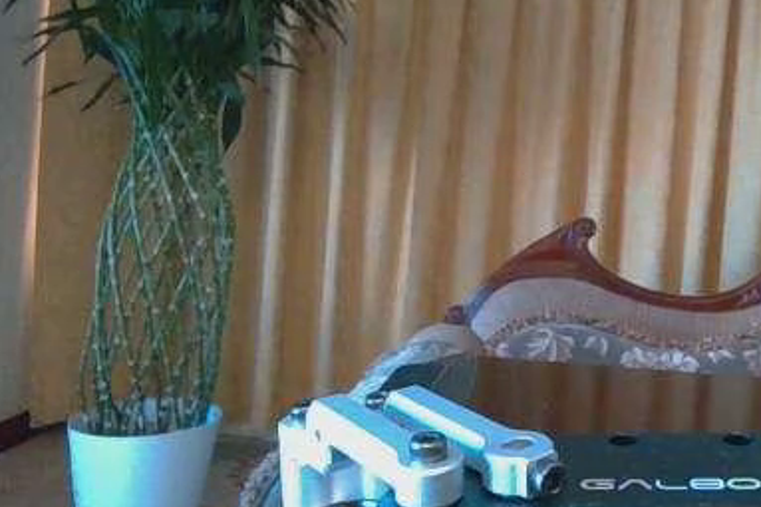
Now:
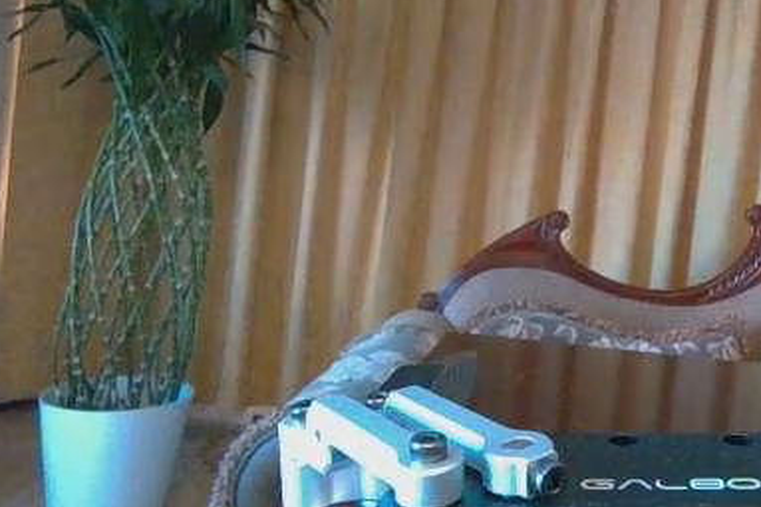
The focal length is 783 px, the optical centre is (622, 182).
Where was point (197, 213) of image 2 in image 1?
[219, 232]
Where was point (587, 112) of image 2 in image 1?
[611, 115]
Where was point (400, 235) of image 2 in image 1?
[425, 247]
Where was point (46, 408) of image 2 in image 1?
[75, 434]
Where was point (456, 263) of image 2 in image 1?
[483, 275]
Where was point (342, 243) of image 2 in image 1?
[368, 257]
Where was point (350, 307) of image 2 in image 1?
[380, 322]
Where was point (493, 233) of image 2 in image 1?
[520, 243]
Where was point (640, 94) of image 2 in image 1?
[665, 95]
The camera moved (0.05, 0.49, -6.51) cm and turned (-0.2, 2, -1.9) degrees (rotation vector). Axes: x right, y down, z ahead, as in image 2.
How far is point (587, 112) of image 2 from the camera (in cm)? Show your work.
Match in image 1: (611, 115)
Lens distortion: small
With the camera's turn undone = (611, 115) rotated by (0.2, -2, 1.9) degrees = (586, 111)
Parallax in x = 586 - 587 = -1 px, too small to triangulate
Estimated depth ~ 268.5 cm
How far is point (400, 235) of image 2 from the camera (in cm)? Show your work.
Match in image 1: (425, 247)
Lens distortion: small
With the camera's turn undone = (425, 247) rotated by (0.2, -2, 1.9) degrees = (394, 238)
Parallax in x = 394 - 400 = -6 px, too small to triangulate
Estimated depth ~ 266.8 cm
